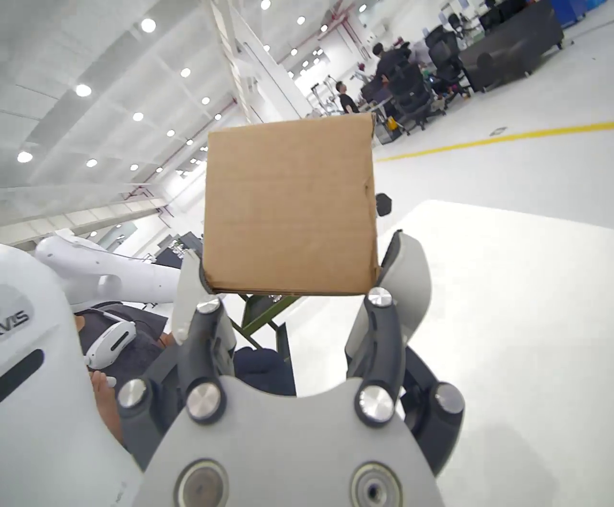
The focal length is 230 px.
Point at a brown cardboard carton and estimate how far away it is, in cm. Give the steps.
Location: (290, 194)
Opposite edges: (285, 122), (291, 293)
Size in pixels = √((291 − 285)² + (293 − 122)²) = 171 px
True size ≈ 7.7 cm
Distance from the camera = focal length × true size ÷ size in pixels = 230 × 7.7 ÷ 171 = 10.4 cm
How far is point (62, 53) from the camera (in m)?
3.02
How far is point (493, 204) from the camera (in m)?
1.33
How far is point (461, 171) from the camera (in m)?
1.84
